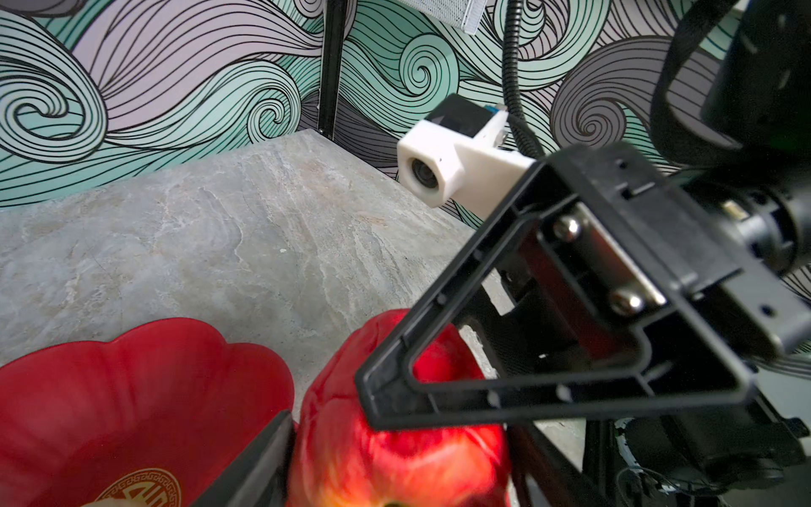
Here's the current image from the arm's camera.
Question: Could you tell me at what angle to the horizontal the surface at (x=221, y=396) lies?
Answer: 46°.

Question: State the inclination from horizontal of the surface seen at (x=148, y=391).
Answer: 45°.

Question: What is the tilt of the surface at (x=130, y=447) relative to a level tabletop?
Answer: 1°.

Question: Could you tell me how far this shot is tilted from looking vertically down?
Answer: 50°.

